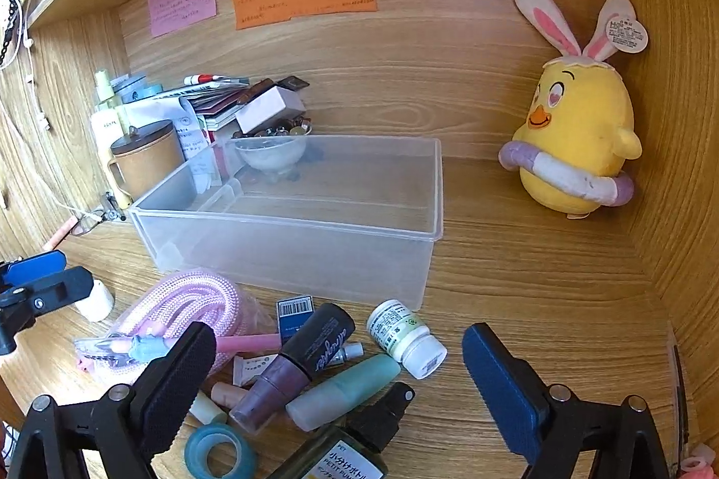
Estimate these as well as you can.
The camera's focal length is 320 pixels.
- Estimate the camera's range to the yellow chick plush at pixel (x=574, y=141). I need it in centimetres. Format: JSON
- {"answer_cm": 21.9}
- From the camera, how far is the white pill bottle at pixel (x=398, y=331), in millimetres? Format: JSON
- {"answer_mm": 179}
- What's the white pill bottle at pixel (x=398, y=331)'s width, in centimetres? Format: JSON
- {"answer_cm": 2.8}
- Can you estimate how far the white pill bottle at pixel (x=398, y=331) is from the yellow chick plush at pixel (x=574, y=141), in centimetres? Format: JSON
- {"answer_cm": 23.6}
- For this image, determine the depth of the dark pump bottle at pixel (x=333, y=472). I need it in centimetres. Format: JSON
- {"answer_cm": 10.6}
